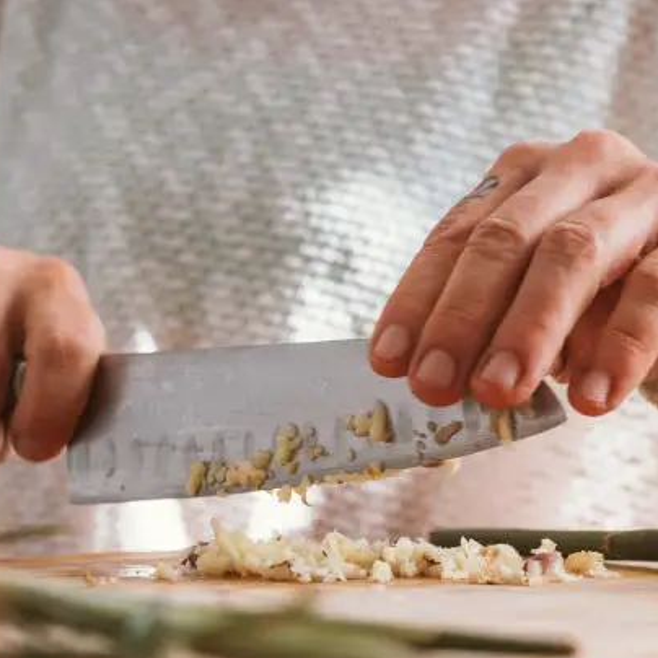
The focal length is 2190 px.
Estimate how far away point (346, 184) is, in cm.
103.2
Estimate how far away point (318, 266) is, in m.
1.018
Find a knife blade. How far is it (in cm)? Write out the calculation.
Pixel: (264, 417)
Opposite edges: (78, 432), (562, 407)
Span in pixels = √((562 - 78)² + (432 - 407)²) = 485 px
Physical span ≈ 17.0 cm
Depth = focal length · physical span / span in pixels = 2190 · 17.0 / 485 = 76.8 cm
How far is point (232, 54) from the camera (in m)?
1.054
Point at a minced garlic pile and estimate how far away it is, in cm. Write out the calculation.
Pixel: (381, 562)
Opposite edges: (163, 565), (609, 572)
Span in pixels = √((609 - 163)² + (572 - 565)²) = 446 px
Physical span ≈ 14.6 cm
Depth = focal length · physical span / span in pixels = 2190 · 14.6 / 446 = 71.7 cm
